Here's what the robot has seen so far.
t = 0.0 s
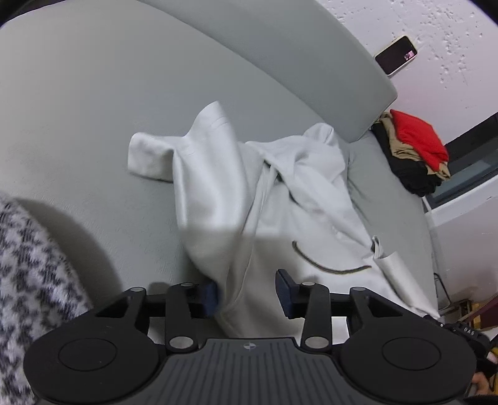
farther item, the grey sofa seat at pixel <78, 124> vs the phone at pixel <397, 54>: The phone
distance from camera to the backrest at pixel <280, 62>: 0.44 m
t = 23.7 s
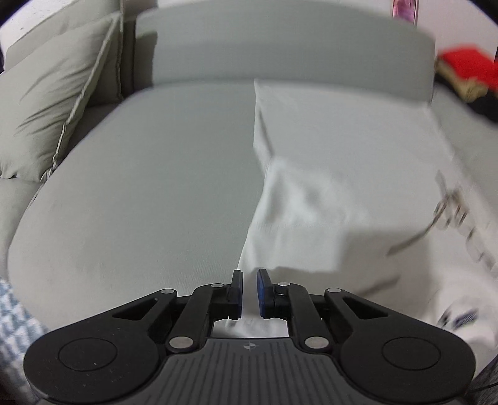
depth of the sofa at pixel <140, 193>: 0.25 m
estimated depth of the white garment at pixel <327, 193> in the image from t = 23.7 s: 0.23 m
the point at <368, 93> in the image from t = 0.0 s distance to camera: 0.48 m
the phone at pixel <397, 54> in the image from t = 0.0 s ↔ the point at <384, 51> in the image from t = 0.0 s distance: 0.04 m
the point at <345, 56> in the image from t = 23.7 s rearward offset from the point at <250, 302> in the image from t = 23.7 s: 0.22 m
